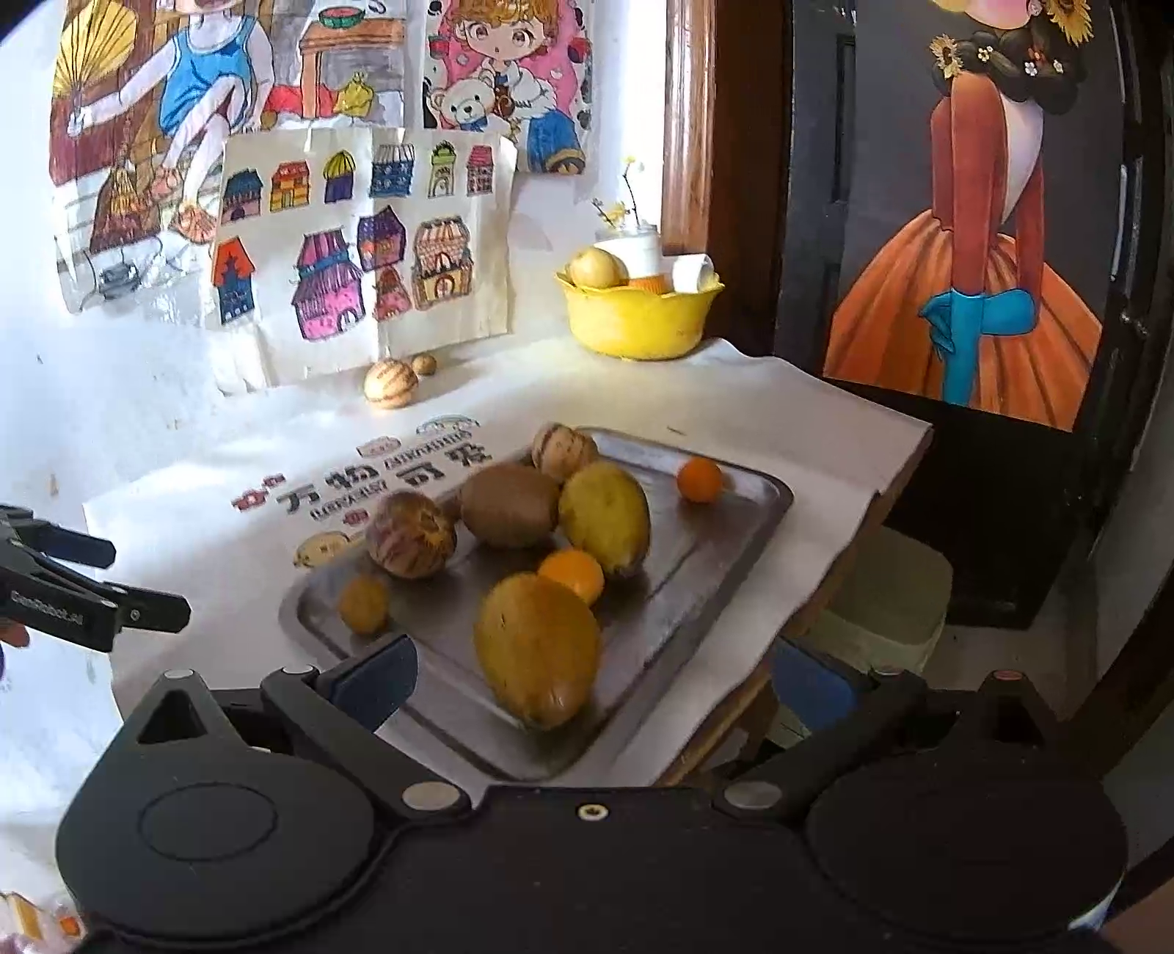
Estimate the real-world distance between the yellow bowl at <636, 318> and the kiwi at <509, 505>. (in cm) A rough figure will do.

roughly 35 centimeters

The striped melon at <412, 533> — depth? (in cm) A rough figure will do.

About 28 centimeters from the camera.

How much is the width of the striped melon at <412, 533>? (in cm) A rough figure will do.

Somewhere near 5 centimeters.

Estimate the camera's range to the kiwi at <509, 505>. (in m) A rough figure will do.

Estimated at 0.31 meters.

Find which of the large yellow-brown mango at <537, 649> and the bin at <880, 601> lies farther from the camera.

That's the bin.

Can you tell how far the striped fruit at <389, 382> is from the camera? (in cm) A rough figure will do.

Roughly 49 centimeters.

